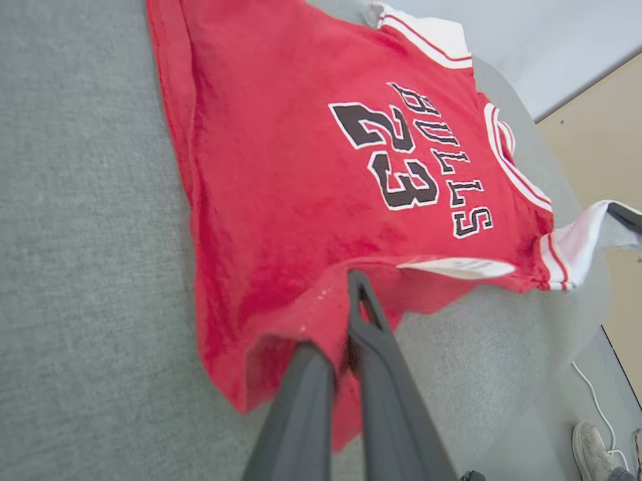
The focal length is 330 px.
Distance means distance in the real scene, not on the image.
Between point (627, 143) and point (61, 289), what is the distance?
1.46 meters

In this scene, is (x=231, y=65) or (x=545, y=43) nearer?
(x=231, y=65)

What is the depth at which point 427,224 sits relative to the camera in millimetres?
240

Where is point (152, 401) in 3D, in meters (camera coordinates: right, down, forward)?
(-0.063, 0.060, 0.126)

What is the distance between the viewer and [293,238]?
0.17 m

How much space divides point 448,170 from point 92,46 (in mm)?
262

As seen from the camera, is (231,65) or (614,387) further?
(614,387)

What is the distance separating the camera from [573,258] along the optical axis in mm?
278

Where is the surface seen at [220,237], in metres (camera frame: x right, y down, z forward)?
(-0.048, -0.002, 0.158)

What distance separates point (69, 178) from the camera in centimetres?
13.8

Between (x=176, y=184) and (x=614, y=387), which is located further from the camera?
(x=614, y=387)

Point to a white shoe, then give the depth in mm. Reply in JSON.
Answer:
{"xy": [592, 454], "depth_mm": 1018}

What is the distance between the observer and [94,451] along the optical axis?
11.3cm

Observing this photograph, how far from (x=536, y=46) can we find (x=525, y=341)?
888mm

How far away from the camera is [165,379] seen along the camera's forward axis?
0.13 m

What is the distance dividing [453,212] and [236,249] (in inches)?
7.31

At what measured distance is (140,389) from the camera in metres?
0.12

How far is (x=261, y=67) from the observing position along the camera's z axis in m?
0.20
